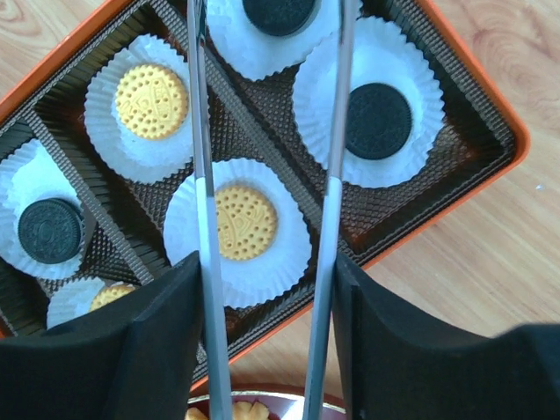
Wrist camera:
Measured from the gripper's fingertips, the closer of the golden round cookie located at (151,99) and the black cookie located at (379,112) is the black cookie.
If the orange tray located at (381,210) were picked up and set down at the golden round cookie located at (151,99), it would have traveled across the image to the left.
